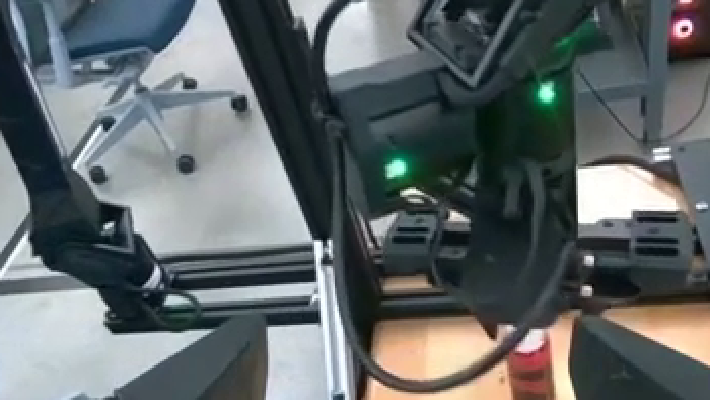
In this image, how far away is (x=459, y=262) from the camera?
39.9cm

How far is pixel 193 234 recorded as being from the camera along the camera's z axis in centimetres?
222.1

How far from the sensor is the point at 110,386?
178.8cm

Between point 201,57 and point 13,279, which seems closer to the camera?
point 13,279

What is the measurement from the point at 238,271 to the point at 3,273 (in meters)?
2.016

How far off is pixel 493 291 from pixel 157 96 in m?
2.589

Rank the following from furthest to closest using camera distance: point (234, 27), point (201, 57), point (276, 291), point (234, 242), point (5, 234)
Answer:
point (201, 57) → point (5, 234) → point (234, 242) → point (276, 291) → point (234, 27)

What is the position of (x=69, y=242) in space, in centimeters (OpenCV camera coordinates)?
(-26.6, 4.0, 61.4)

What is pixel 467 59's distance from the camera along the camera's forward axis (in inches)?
12.18

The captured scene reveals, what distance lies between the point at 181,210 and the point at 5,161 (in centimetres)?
118.3

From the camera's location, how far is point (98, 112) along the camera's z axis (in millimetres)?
2913

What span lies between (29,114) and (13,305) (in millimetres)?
1914

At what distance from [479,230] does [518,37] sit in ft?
0.355

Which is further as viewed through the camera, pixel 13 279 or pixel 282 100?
pixel 13 279

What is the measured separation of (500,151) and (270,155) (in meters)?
2.163

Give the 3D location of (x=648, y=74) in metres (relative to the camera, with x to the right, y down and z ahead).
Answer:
(0.818, -0.350, 1.838)

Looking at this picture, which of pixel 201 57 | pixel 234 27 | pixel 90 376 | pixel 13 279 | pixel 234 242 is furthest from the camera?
pixel 201 57

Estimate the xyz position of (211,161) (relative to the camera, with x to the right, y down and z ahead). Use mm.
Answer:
(-547, -146, 2539)

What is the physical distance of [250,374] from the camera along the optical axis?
9.2 centimetres

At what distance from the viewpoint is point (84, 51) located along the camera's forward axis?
2359mm

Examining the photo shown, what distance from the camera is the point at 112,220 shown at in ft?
2.103

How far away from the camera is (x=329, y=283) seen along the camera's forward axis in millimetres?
557
